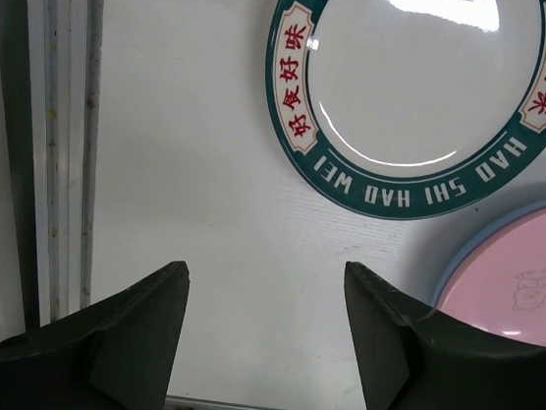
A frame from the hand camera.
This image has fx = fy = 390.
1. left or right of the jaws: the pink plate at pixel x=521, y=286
right
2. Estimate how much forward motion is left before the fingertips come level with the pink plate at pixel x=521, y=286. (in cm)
8.4
